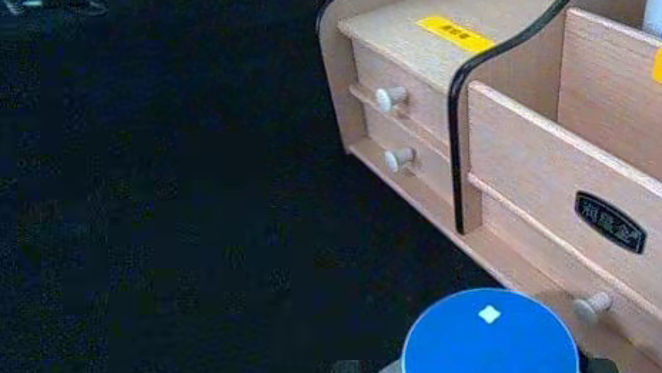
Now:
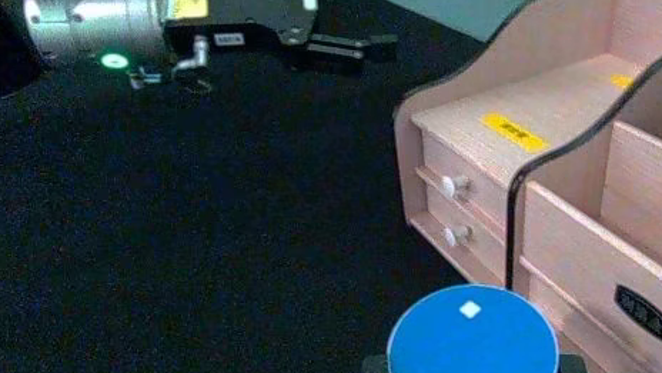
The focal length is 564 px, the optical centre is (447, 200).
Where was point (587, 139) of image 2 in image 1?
[537, 30]
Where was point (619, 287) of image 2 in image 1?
[581, 195]
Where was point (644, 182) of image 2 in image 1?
[604, 76]
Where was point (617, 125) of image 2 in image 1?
[571, 11]
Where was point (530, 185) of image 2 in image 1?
[472, 85]
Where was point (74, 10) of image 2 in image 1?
out of view
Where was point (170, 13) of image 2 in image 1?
out of view
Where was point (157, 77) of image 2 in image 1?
out of view
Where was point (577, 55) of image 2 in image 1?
out of view
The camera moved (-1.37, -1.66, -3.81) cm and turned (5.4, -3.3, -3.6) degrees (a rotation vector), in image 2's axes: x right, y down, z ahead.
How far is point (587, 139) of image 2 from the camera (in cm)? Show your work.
Same point in image 1: (537, 30)
Lens distortion: small
Corrected for the turn = (537, 30) rotated by (-5.4, 3.3, 3.6) degrees = (577, 92)
Parallax in y = 92 - 139 = -47 px
Pixels from centre = 92 - 200 = -108 px
Depth = (focal length * move down - pixels from centre * move ahead) / parallax = (564 * (-1.66) - (-108) * (-3.81)) / (-47) = (-936.24 - 411.48) / (-47) = -1347.72 / (-47) = 28.7 cm
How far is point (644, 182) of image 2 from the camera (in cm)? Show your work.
Same point in image 1: (604, 76)
Lens distortion: small
Corrected for the turn = (604, 76) rotated by (-5.4, 3.3, 3.6) degrees = (643, 140)
Parallax in y = 140 - 182 = -42 px
Pixels from centre = 140 - 200 = -60 px
Depth = (focal length * move down - pixels from centre * move ahead) / parallax = (564 * (-1.66) - (-60) * (-3.81)) / (-42) = (-936.24 - 228.6) / (-42) = -1164.84 / (-42) = 27.7 cm
